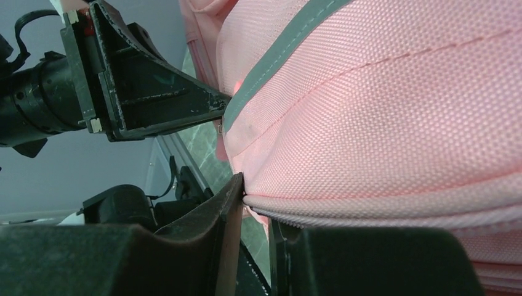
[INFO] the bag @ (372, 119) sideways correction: Right by 3.8cm
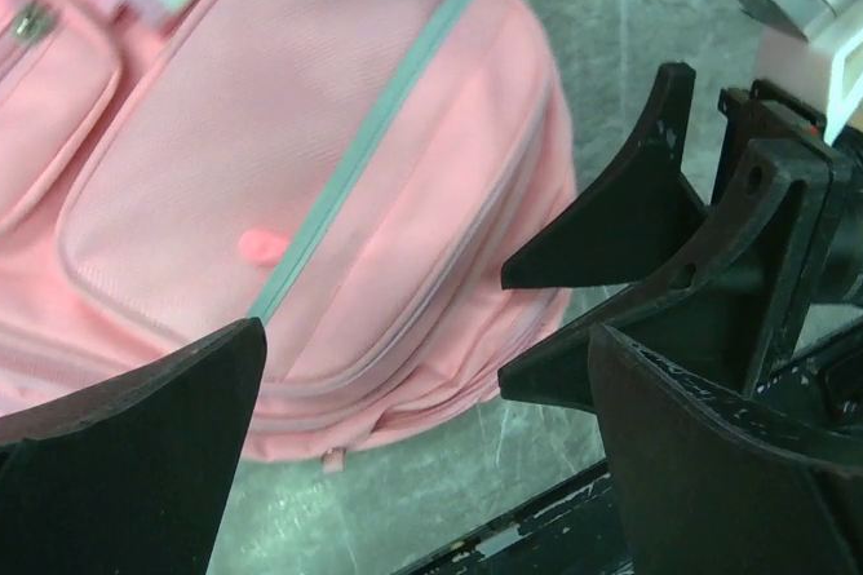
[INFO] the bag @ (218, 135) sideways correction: Left by 9.1cm
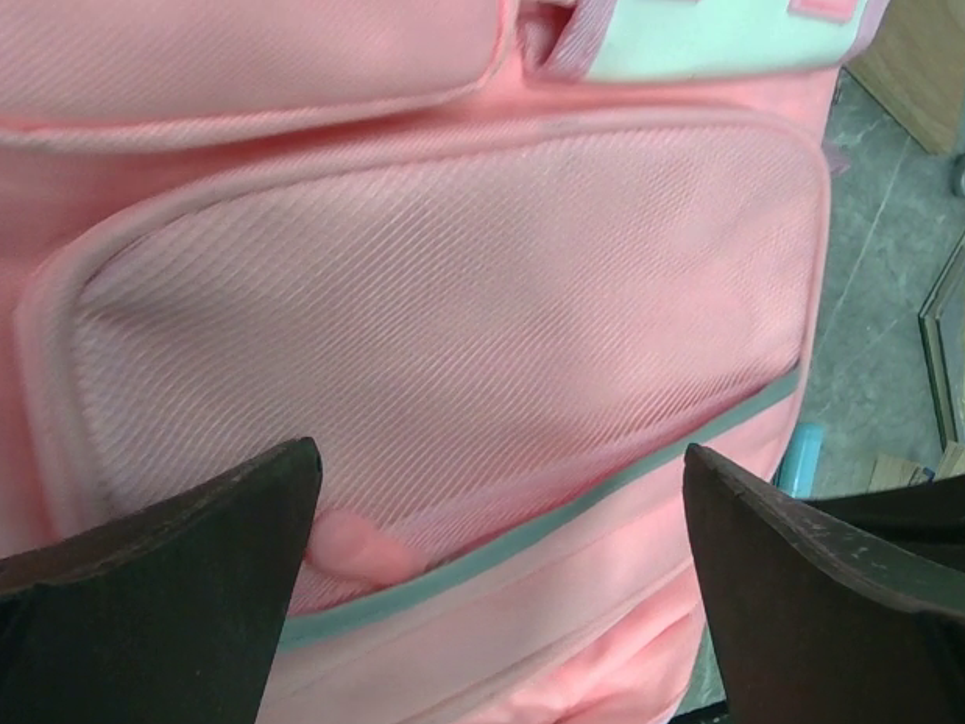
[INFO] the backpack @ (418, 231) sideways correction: Left by 1.6cm
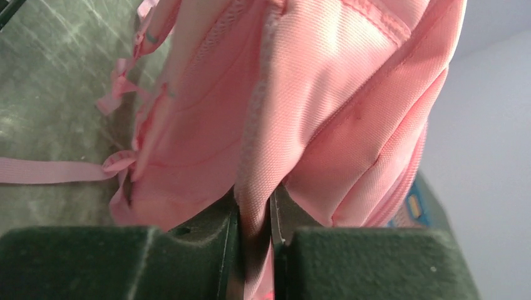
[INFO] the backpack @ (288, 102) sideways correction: Right by 1.3cm
